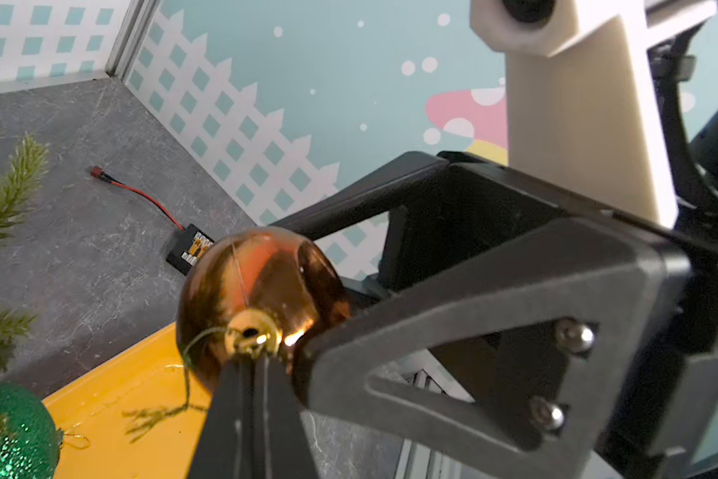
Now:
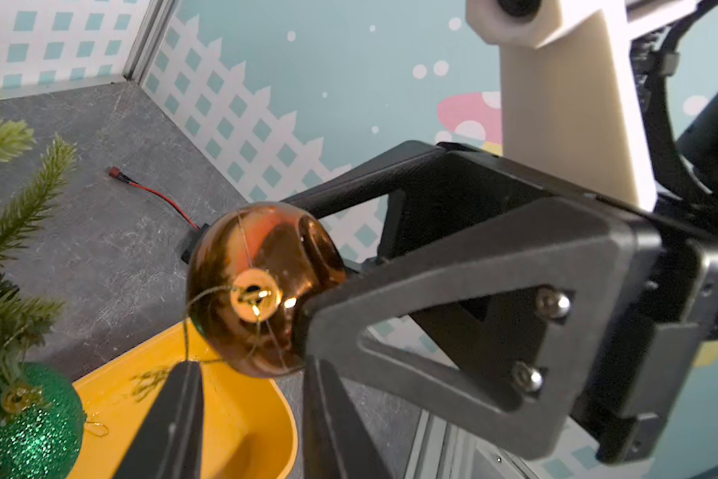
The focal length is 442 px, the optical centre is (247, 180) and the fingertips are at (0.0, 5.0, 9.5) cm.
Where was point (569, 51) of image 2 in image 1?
[584, 58]
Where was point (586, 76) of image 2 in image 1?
[602, 86]
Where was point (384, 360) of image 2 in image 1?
[392, 401]
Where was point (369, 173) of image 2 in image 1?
[369, 189]
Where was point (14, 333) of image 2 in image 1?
out of view
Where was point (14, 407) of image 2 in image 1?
out of view
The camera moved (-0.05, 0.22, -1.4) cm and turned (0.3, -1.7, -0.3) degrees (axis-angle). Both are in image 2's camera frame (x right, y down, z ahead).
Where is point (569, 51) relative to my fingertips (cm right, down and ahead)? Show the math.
Match in image 1: (584, 58)
Lens distortion: small
With the camera's turn undone = (584, 58) rotated by (-0.3, 1.7, 0.3) degrees = (605, 59)
Parallax in x = 605 − 569 = 36 px
Pixels from centre = 605 − 247 = 358 px
Depth = (focal length × move right − pixels from centre × move ahead) / parallax = (442 × (-0.05) − 358 × (-1.4)) / 36 = (-22.1 − (-501.2)) / 36 = 479.1 / 36 = 13.3 cm
Right of the camera ≈ 9.7 cm
Down from the camera ≈ -3.6 cm
Offset = (right, down, depth) − fingertips = (9.7, -3.6, 13.3) − (0.0, 5.0, 9.5) = (9.7, -8.6, 3.8) cm
Between the fingers? no
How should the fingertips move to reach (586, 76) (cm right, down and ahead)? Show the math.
Match in image 1: (602, 86)
Lens distortion: small
With the camera's turn undone = (602, 86) rotated by (-0.3, 1.7, 0.3) degrees = (624, 88)
Parallax in x = 624 − 586 = 38 px
Pixels from centre = 624 − 247 = 377 px
Depth = (focal length × move right − pixels from centre × move ahead) / parallax = (442 × (-0.05) − 377 × (-1.4)) / 38 = (-22.1 − (-527.8)) / 38 = 505.7 / 38 = 13.3 cm
Right of the camera ≈ 10.2 cm
Down from the camera ≈ -2.9 cm
Offset = (right, down, depth) − fingertips = (10.2, -2.9, 13.3) − (0.0, 5.0, 9.5) = (10.2, -7.9, 3.8) cm
Between the fingers? no
